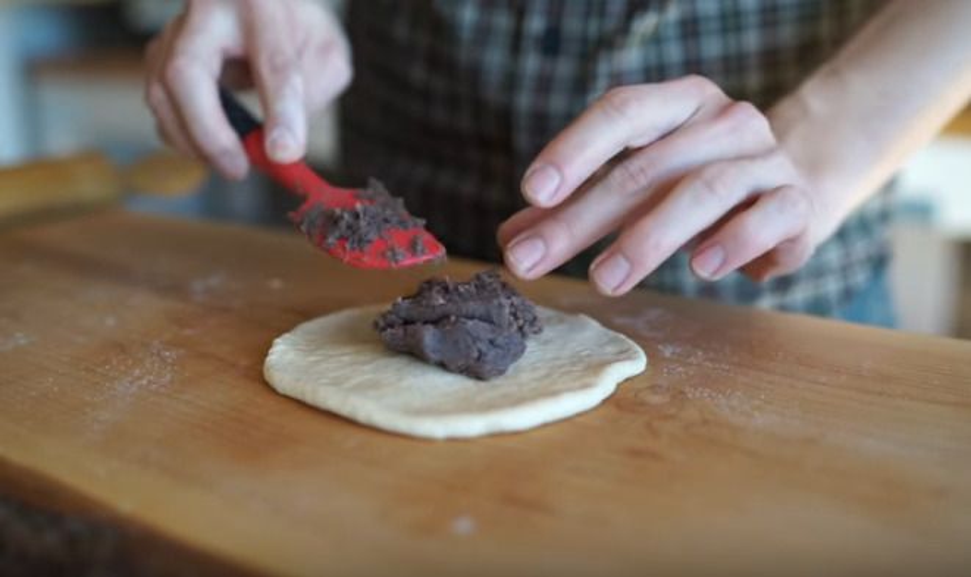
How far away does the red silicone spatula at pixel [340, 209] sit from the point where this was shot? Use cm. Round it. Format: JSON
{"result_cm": 57}
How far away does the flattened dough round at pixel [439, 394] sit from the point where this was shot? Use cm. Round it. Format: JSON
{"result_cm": 52}
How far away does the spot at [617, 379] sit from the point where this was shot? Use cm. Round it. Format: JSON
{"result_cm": 53}
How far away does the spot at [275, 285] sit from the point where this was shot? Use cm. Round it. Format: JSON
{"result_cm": 64}
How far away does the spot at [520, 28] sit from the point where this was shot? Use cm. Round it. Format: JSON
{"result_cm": 66}
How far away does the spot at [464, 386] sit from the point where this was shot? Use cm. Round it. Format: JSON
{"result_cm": 52}
